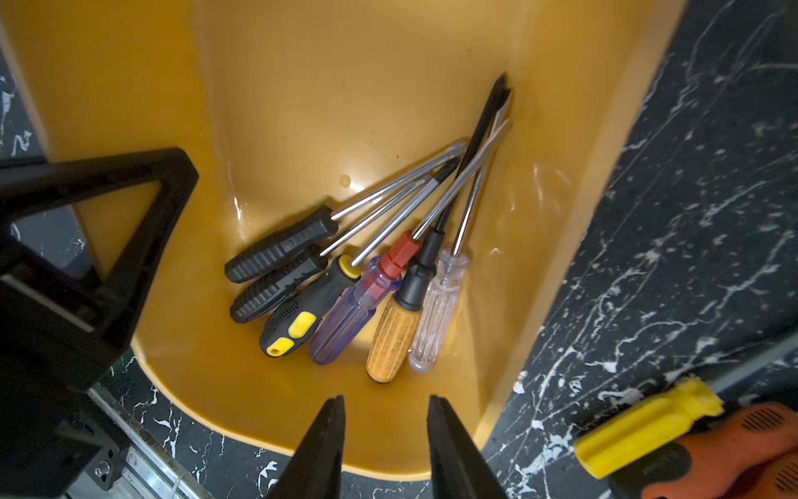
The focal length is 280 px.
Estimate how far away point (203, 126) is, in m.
0.137
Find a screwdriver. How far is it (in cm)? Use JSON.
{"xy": [284, 243], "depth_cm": 15.1}
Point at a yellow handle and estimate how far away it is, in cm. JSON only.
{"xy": [663, 416], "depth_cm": 13.7}
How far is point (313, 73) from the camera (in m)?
0.135
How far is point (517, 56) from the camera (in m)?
0.118
